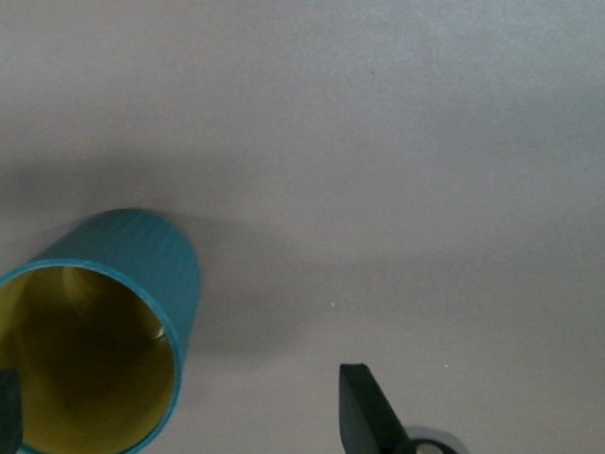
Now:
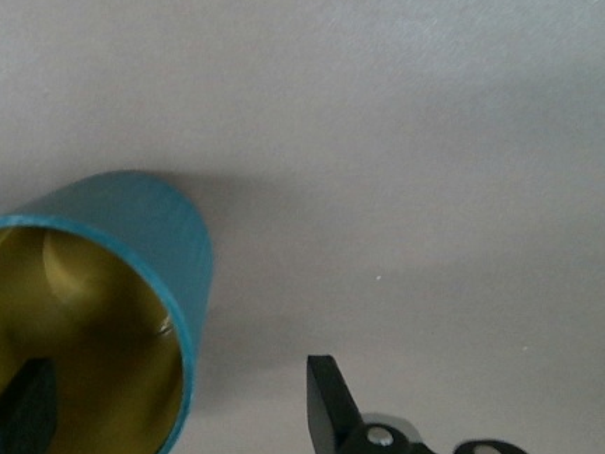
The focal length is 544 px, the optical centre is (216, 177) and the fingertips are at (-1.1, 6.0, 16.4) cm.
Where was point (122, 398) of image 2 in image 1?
[123, 388]
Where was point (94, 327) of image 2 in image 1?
[101, 334]
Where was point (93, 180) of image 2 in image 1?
[101, 217]
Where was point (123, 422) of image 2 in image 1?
[125, 405]
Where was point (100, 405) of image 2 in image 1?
[106, 396]
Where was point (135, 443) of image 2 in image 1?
[134, 426]
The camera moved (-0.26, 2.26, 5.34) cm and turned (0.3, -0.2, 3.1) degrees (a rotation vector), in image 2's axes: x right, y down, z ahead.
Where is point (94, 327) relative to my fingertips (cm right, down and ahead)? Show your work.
Match in image 1: (101, 334)
Lens distortion: small
Without the rotation = (101, 334) rotated by (-0.3, 0.2, -3.1) degrees = (112, 343)
Parallax in x = 112 - 94 = 18 px
Pixels from centre = 112 - 216 = -104 px
Depth = (focal length * move right - pixels from centre * move ahead) / parallax = (544 * (-0.26) - (-104) * 5.34) / 18 = (-141.44 - (-555.36)) / 18 = 413.92 / 18 = 23.0 cm
Right of the camera = (x - centre x) * depth / focal length = (94 - 216) * 23.0 / 544 = -5.2 cm
Down from the camera = (y - centre y) * depth / focal length = (327 - 177) * 23.0 / 544 = 6.3 cm
Offset = (right, down, depth) - fingertips = (-5.2, 6.3, 23.0) - (-1.1, 6.0, 16.4) = (-4.1, 0.3, 6.6) cm
Would the fingertips close on that exact spot? no
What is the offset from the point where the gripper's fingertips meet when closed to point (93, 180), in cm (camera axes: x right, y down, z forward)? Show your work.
Match in image 1: (101, 217)
Lens distortion: small
Without the rotation = (101, 217) rotated by (-0.3, 0.2, -3.1) degrees = (105, 226)
Parallax in y = 226 - 180 = 46 px
Pixels from centre = 226 - 177 = 49 px
Depth = (focal length * move down - pixels from centre * move ahead) / parallax = (544 * 2.26 - 49 * 5.34) / 46 = (1229.44 - 261.66) / 46 = 967.78 / 46 = 21.0 cm
Right of the camera = (x - centre x) * depth / focal length = (93 - 216) * 21.0 / 544 = -4.7 cm
Down from the camera = (y - centre y) * depth / focal length = (180 - 177) * 21.0 / 544 = 0.1 cm
Offset = (right, down, depth) - fingertips = (-4.7, 0.1, 21.0) - (-1.1, 6.0, 16.4) = (-3.6, -5.9, 4.6) cm
Would the fingertips close on that exact spot? no
